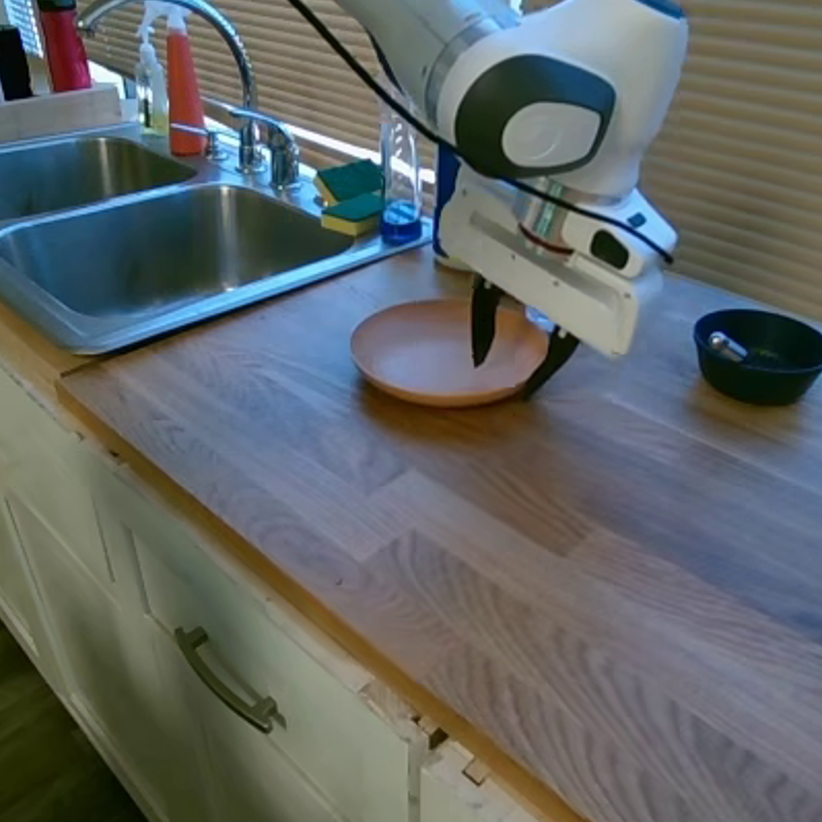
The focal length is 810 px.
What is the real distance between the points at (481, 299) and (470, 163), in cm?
20.8
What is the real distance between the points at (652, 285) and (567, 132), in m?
0.150
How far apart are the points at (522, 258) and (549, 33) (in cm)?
19.9
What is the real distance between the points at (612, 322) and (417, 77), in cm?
23.4
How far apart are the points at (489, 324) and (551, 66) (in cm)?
27.6
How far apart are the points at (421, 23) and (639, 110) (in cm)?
15.6
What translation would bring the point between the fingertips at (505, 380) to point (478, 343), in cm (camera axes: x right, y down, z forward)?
-2.6, -3.4, -1.2
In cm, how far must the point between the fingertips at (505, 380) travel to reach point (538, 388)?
4.6
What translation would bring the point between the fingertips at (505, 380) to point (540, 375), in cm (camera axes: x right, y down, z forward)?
2.5, -0.3, -4.5
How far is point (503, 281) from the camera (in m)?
0.681
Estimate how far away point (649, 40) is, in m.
0.508
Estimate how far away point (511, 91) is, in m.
0.483
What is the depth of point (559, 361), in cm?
68.6
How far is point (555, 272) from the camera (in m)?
0.644
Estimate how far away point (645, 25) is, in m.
0.502
